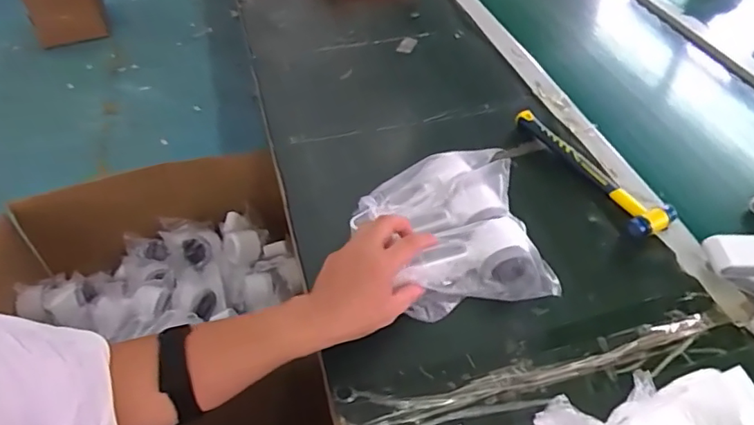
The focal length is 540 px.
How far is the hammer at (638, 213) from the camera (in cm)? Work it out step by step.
Edges: (515, 118), (670, 224)
Real span across the view ≈ 23.9 cm
Apparent span = √((670 − 515)² + (224 − 118)²) = 188 px
Distance from the camera = focal length × real span / apparent span = 540 × 23.9 / 188 = 68.6 cm
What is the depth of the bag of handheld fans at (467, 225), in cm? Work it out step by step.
Edges: (443, 152), (504, 301)
Real span across the view ≈ 17.1 cm
Apparent span = √((504 − 443)² + (301 − 152)²) = 161 px
Distance from the camera = focal length × real span / apparent span = 540 × 17.1 / 161 = 57.4 cm
